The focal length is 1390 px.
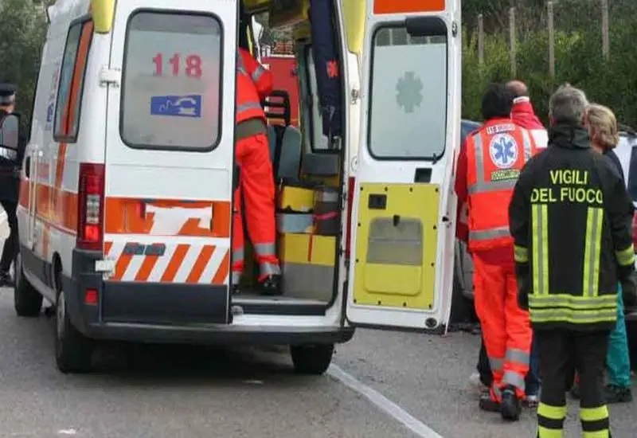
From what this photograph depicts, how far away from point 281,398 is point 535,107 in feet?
34.5

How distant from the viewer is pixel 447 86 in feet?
26.3

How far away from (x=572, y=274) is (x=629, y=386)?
254 cm

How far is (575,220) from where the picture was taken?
6426 millimetres

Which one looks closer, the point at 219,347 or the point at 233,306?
the point at 233,306

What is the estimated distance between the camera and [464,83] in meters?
22.3

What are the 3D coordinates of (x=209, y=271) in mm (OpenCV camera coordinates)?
(-664, 321, 8453)

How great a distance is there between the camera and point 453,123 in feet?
26.2

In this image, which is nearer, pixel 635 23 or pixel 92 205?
pixel 92 205

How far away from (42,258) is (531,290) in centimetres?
457

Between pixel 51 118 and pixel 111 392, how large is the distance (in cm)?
228

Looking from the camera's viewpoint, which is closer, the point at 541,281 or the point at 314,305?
the point at 541,281

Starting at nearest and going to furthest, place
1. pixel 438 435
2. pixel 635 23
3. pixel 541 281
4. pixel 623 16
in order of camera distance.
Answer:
pixel 541 281, pixel 438 435, pixel 635 23, pixel 623 16

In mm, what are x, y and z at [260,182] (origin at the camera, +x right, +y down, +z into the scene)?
(-378, -237, 9125)

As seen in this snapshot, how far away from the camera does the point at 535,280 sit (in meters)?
6.50

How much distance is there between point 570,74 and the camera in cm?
1775

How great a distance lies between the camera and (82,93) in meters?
8.55

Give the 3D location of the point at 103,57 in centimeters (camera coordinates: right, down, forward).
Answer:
(-128, -96, 830)

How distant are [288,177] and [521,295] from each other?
3473mm

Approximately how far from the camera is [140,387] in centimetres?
884

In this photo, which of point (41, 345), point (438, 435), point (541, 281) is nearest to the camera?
point (541, 281)

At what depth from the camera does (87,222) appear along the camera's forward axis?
27.3ft

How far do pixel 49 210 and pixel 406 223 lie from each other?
2964 mm
